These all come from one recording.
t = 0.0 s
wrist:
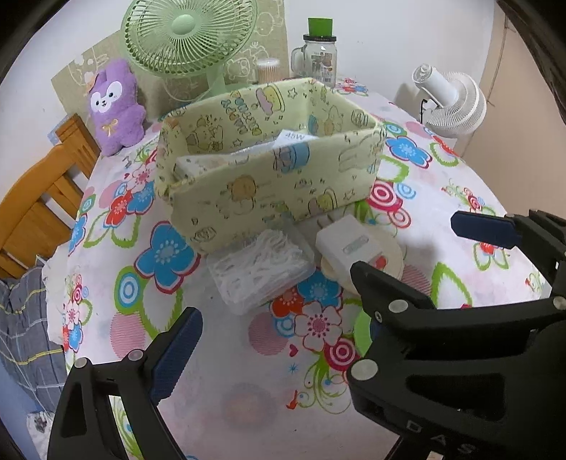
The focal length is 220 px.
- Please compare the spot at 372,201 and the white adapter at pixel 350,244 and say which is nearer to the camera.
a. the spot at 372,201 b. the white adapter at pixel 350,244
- b. the white adapter at pixel 350,244
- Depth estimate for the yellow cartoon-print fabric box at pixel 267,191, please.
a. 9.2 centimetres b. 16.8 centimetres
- b. 16.8 centimetres
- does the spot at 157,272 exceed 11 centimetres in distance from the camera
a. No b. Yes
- b. Yes
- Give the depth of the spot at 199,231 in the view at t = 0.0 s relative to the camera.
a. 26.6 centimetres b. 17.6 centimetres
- b. 17.6 centimetres
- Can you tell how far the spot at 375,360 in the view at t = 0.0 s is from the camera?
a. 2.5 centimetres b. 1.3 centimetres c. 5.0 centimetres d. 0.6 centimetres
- c. 5.0 centimetres
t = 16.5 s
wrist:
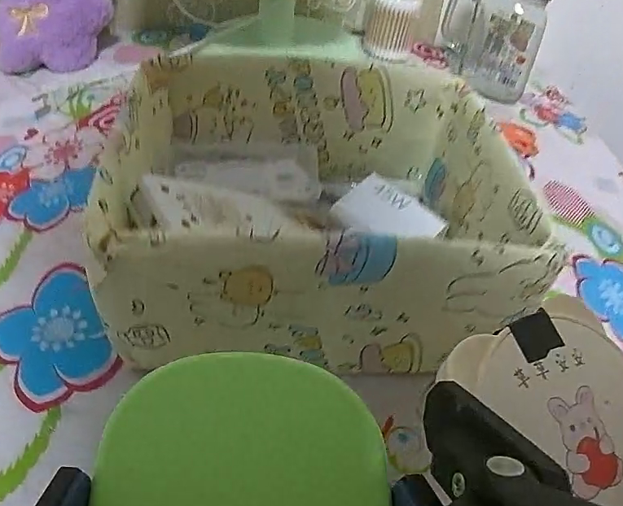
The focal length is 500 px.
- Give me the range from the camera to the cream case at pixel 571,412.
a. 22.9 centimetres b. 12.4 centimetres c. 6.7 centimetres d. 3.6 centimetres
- b. 12.4 centimetres
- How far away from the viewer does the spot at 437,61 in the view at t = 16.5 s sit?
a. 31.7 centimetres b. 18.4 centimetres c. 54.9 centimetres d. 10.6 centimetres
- c. 54.9 centimetres
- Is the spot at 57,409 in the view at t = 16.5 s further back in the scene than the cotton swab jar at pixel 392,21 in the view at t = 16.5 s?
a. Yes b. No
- b. No
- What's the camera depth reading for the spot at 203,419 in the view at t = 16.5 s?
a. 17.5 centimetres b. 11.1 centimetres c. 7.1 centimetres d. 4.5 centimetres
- b. 11.1 centimetres
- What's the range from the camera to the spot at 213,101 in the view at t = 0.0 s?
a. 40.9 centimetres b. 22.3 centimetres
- b. 22.3 centimetres
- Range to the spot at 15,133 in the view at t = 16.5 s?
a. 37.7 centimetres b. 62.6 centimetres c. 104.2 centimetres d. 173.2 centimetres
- a. 37.7 centimetres
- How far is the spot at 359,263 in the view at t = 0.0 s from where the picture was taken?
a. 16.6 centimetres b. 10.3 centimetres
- b. 10.3 centimetres
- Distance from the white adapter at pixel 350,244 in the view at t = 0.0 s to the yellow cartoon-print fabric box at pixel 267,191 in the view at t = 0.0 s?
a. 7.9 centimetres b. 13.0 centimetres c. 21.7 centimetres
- a. 7.9 centimetres
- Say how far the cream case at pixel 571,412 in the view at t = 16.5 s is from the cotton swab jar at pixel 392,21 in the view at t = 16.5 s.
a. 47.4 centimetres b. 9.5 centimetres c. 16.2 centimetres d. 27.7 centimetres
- a. 47.4 centimetres
